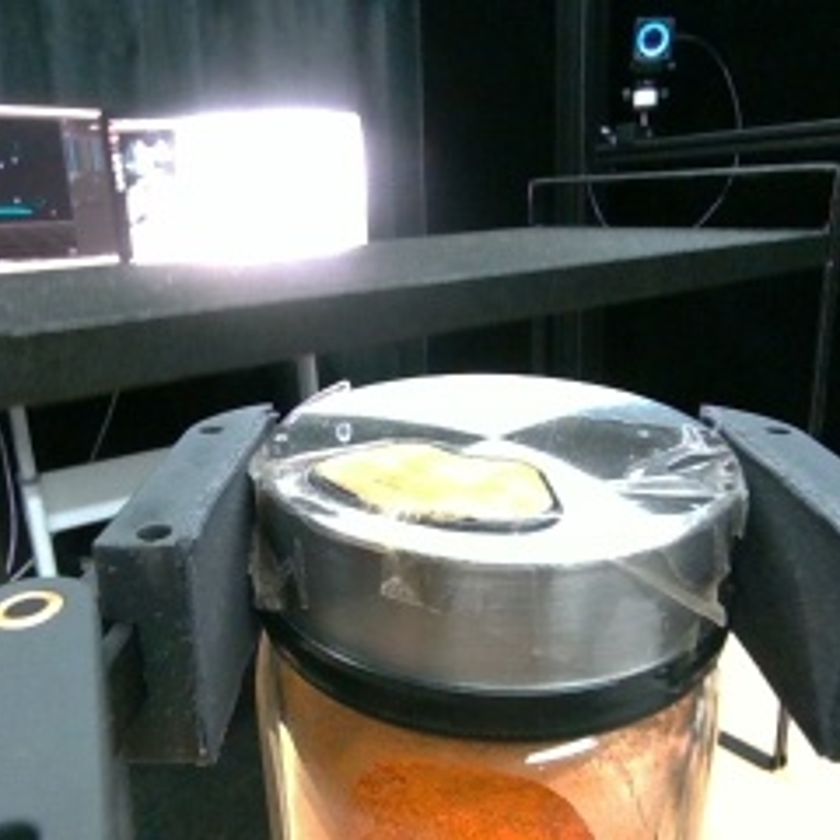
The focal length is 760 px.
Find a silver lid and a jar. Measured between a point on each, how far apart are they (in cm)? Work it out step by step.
Silver lid: at (530, 596), depth ~ 7.1 cm
Jar: at (519, 656), depth ~ 7.3 cm
Offset in the image plane ~ 0.6 cm
Depth offset = 7.3 - 7.1 = 0.2 cm
Total distance = sqrt(offset in the image plane**2 + depth offset**2) = sqrt(0.6**2 + 0.2**2) = 0.6 cm
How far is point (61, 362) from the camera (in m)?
0.15
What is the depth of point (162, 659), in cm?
7.4
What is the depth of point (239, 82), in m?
2.07
